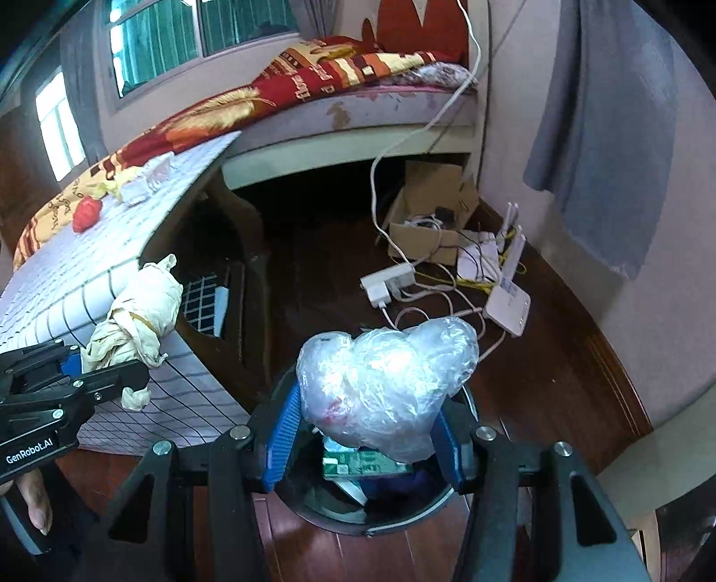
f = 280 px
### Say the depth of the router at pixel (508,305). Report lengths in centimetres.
It's about 60.4 cm away.

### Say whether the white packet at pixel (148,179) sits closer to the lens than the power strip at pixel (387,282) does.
Yep.

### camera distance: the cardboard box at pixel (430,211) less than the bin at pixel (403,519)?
Nope.

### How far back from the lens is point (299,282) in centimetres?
Roughly 77.9 cm.

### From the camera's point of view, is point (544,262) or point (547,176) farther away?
That's point (544,262).

